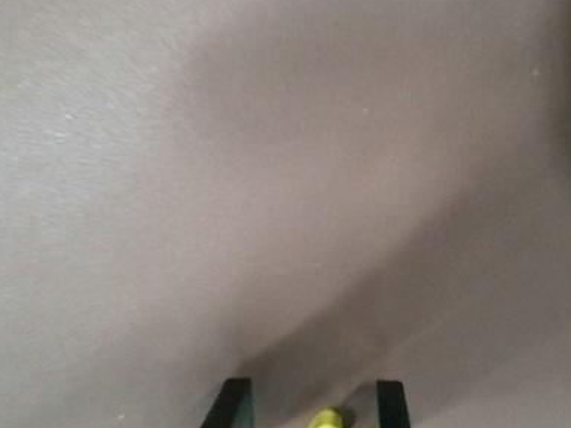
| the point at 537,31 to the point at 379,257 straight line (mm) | 70 |
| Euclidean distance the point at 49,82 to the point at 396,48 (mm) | 86 |
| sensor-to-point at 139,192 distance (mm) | 153 |
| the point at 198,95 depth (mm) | 147 |
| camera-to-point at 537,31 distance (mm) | 137 |
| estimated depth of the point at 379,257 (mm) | 153 |
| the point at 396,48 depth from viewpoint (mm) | 140 |
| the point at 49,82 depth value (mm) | 148 |
